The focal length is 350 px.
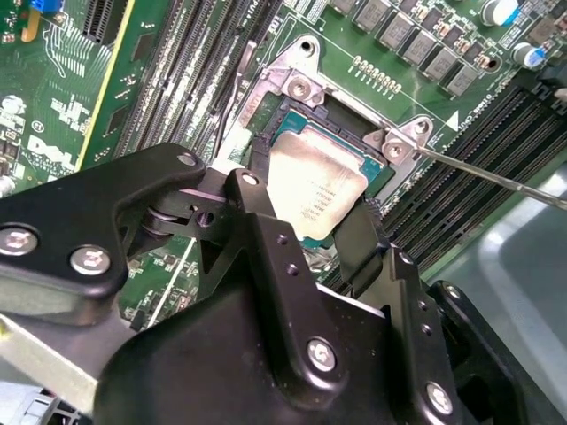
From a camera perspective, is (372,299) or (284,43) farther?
(284,43)

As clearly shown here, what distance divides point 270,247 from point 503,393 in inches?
2.65

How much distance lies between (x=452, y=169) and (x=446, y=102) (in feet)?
0.10

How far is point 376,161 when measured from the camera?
0.485ft

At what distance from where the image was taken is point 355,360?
73 mm

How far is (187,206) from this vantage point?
101 millimetres

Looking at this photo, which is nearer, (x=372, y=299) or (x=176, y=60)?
(x=372, y=299)

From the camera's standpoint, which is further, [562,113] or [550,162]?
[550,162]

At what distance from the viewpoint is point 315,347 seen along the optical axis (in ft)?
0.20

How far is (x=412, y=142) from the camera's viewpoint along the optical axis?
0.466 feet

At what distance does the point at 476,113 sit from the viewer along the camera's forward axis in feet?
0.46

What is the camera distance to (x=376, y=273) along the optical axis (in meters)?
0.12

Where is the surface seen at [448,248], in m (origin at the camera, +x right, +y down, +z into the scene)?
(0.083, 0.019, 0.174)

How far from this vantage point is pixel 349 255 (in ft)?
0.45

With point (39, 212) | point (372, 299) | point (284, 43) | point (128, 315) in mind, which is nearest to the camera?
point (39, 212)

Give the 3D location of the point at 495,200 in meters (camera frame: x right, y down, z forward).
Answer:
(0.097, -0.005, 0.158)

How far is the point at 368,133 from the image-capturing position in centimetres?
14.4

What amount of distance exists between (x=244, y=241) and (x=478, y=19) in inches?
4.45

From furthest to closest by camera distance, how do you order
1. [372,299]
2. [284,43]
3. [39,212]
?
[284,43], [372,299], [39,212]

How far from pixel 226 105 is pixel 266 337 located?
3.98 inches

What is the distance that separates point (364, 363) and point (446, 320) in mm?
45

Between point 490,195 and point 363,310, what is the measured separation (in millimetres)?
104

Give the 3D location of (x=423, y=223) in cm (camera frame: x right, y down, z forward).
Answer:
(6.7, 0.6, 16.7)
